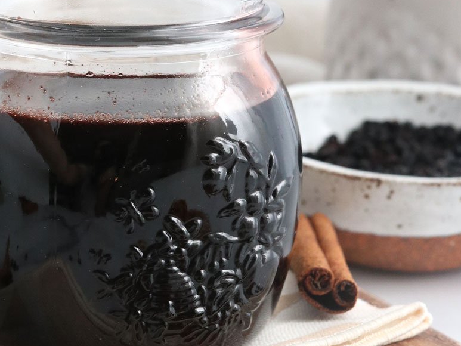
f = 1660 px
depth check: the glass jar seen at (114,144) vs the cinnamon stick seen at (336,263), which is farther the cinnamon stick
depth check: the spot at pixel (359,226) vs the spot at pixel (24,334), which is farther the spot at pixel (359,226)
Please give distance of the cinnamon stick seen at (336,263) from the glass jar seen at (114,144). 9.1cm
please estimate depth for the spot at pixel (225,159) 36.2cm
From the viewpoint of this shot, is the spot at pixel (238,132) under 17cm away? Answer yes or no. no
